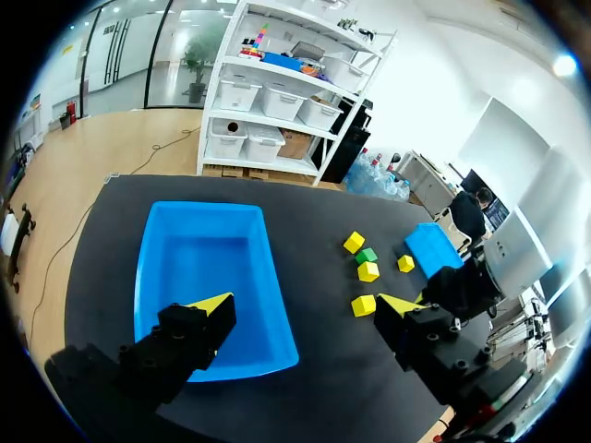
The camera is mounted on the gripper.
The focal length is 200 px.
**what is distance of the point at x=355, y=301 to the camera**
31.9 cm

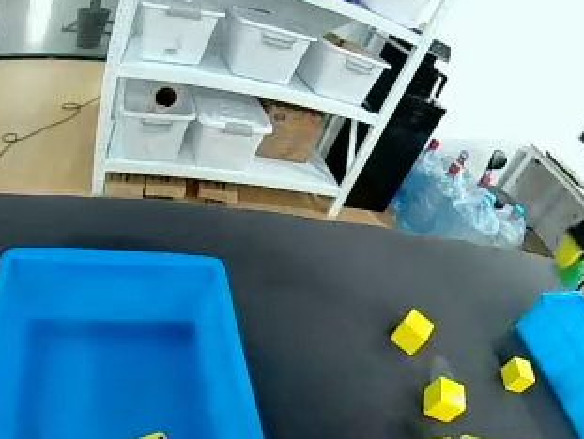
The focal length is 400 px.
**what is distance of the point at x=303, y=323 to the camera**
37.1 cm

